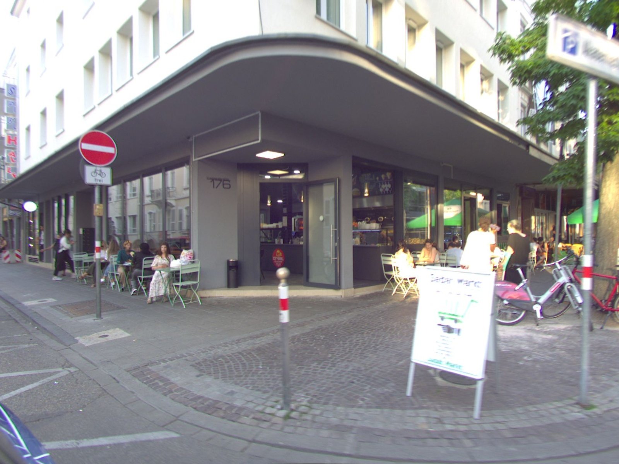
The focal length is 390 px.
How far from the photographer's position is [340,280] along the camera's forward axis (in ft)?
27.0

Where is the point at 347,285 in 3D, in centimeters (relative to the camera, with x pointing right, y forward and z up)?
(81, 822, -111)

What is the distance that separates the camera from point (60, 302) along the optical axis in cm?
861

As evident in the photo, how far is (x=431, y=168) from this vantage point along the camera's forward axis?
1096 centimetres

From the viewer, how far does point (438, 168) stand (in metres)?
11.3

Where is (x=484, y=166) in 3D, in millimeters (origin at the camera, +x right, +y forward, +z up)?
(5569, 12125, 2017)

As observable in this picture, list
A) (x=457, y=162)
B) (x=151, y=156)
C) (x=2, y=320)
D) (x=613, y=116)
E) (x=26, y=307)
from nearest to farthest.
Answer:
(x=613, y=116), (x=2, y=320), (x=26, y=307), (x=151, y=156), (x=457, y=162)

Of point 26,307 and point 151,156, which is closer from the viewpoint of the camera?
point 26,307

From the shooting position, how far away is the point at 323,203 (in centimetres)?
858

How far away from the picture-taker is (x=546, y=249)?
15241mm

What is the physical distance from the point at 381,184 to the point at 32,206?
17.8 metres

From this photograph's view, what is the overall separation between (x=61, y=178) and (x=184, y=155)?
8.22 metres

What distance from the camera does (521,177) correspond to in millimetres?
14461

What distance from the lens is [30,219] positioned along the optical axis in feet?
70.0

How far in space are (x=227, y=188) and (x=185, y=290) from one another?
7.74ft

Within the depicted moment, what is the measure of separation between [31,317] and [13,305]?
1.89 meters

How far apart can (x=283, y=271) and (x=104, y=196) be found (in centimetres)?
622

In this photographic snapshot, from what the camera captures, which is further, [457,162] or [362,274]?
[457,162]

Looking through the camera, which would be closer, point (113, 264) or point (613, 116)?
point (613, 116)

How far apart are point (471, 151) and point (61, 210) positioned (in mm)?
16419

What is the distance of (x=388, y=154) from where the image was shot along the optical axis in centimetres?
935

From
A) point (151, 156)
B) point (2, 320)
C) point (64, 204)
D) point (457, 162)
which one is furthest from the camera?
point (64, 204)

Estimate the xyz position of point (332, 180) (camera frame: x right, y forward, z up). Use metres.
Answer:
(0.51, 8.23, 1.07)
